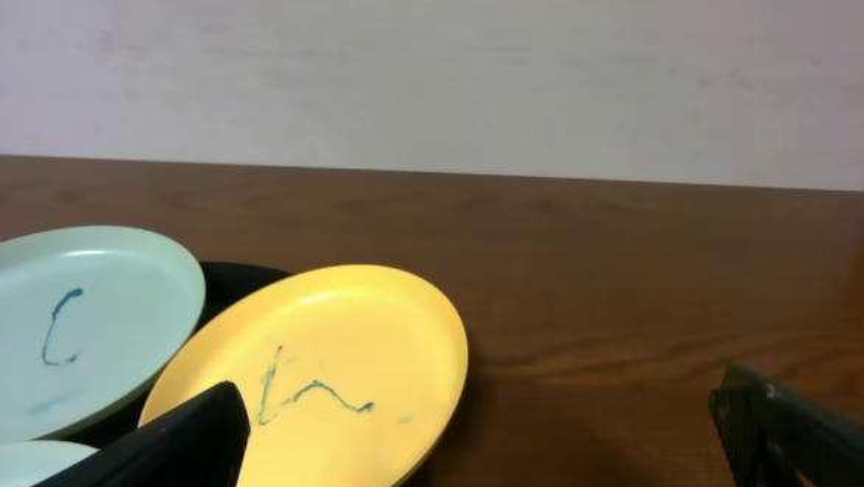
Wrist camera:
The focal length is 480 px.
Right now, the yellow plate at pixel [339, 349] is 22 centimeters from the gripper tips.
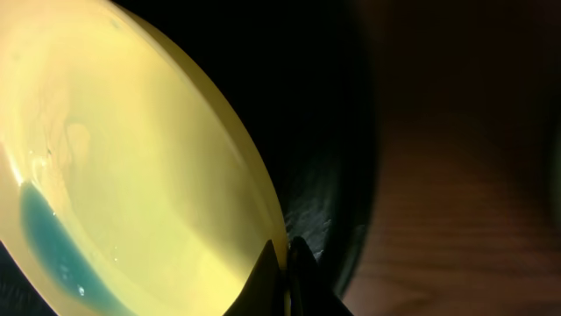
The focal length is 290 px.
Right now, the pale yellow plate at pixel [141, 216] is 6 centimeters from the gripper tips.
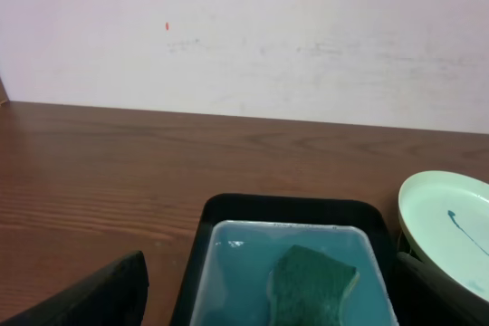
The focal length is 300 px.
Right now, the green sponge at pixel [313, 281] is 17 centimeters from the gripper tips.
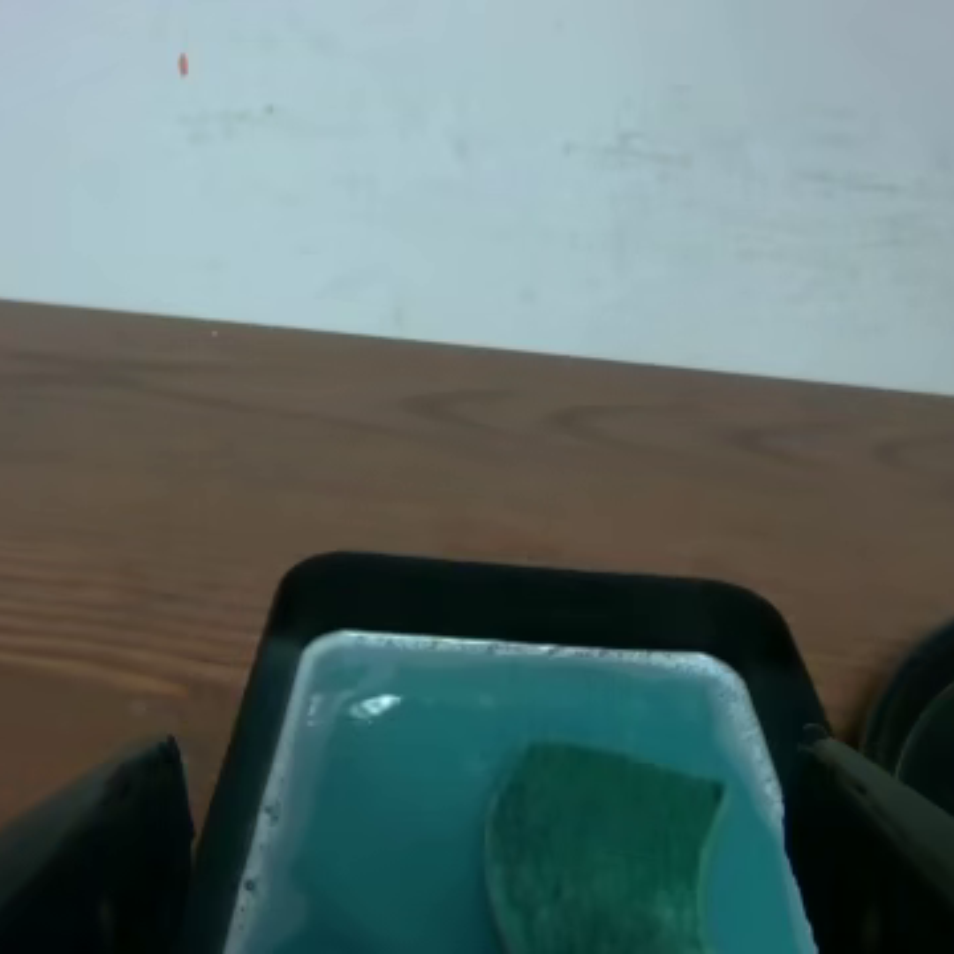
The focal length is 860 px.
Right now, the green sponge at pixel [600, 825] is 17 centimeters from the gripper tips.
